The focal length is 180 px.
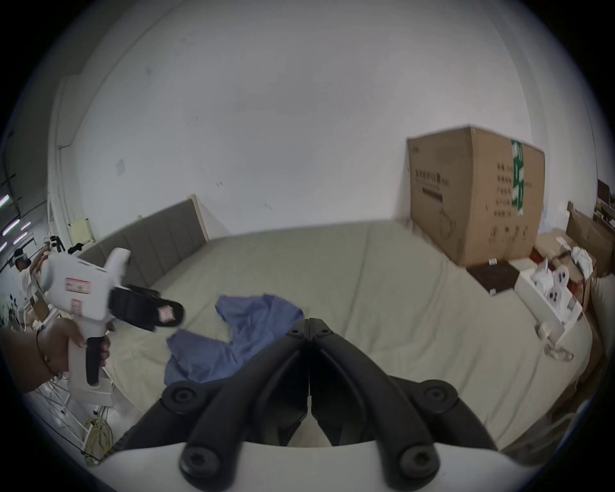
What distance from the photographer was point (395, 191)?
1.027 meters

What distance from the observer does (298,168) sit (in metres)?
1.056

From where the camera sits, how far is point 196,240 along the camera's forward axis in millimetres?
1203

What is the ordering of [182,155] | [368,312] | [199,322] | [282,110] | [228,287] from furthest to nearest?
[182,155]
[282,110]
[228,287]
[199,322]
[368,312]

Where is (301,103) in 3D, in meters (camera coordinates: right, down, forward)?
(-0.037, -0.848, 0.869)

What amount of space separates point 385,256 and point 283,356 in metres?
0.706

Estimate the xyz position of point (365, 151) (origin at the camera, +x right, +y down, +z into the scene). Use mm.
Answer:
(346, -562, 953)

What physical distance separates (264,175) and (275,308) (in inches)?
34.94

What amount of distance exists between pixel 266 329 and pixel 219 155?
1.164 meters

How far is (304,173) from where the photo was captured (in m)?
1.064

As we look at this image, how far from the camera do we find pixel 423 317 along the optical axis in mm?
389

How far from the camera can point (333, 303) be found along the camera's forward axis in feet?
1.670

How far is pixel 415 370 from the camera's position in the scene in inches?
10.71

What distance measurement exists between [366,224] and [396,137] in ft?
1.881

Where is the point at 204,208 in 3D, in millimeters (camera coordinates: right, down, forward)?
(-807, -299, 1257)

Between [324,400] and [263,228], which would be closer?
[324,400]

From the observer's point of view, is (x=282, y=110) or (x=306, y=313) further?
(x=282, y=110)

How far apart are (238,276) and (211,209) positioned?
78.9 cm

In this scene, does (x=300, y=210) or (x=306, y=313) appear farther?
(x=300, y=210)

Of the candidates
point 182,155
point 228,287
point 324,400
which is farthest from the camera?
point 182,155

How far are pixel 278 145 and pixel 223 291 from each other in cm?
88.8

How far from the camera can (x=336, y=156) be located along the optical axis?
3.261ft

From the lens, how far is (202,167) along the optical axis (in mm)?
1114
